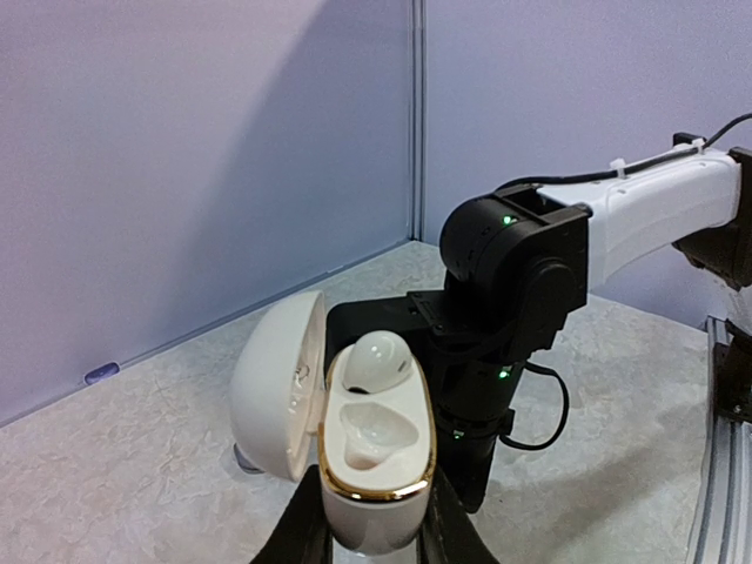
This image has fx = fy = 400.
**Question:** Work out the camera-relative left/right, up/down and forward/back move that takes the earbud near (380,361) to the spot where the charging case near (377,437) is. (in m)
**Answer:** 0.001 m left, 0.013 m down, 0.013 m back.

**Question:** In this gripper camera view, is the earbud narrow enough to fit between fingers that open to 0.03 m?
**Answer:** Yes.

